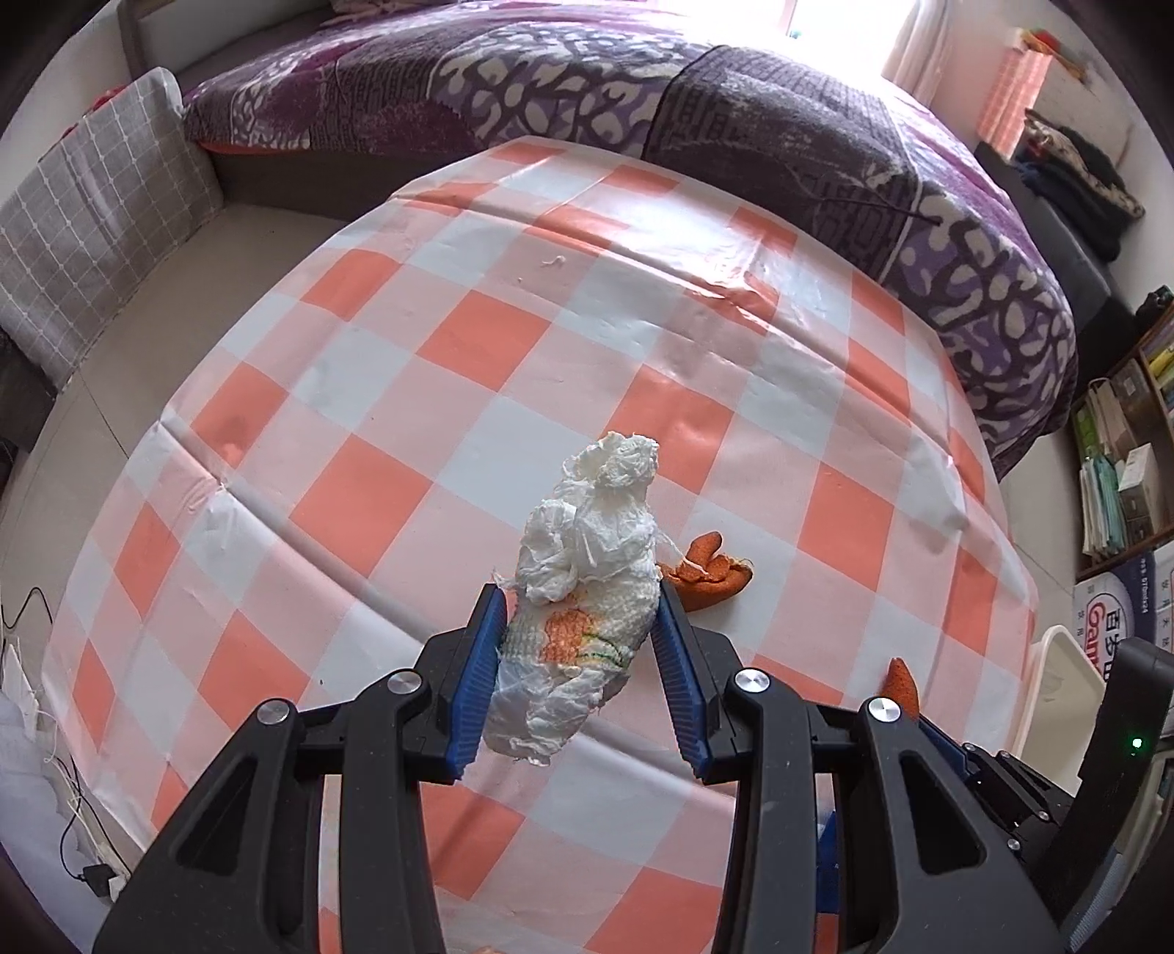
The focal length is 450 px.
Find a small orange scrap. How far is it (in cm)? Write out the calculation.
Position in the image: (706, 577)
Edges: (690, 545), (725, 599)
Apparent size = √((725 - 690)² + (599 - 545)²) = 64 px
True size ≈ 2.7 cm
Distance = focal length · true size / apparent size = 450 · 2.7 / 64 = 19.0 cm
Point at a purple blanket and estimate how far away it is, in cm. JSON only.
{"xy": [853, 164], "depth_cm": 27.8}
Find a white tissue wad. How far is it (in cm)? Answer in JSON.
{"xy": [588, 577], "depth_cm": 10.2}
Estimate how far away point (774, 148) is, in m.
0.299
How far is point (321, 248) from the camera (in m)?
0.275
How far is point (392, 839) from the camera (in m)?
0.041
